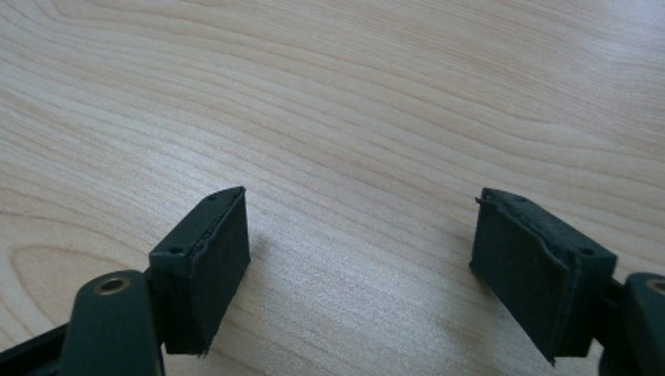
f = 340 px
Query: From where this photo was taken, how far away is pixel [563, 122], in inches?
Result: Close to 5.1 inches.
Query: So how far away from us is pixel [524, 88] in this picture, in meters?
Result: Its depth is about 0.138 meters.
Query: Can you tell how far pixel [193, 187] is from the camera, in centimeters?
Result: Estimated at 11.6 centimeters.
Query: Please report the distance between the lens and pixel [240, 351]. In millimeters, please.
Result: Close to 91 millimeters.
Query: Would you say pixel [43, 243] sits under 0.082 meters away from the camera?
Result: no
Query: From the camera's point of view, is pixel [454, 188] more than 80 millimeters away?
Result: yes
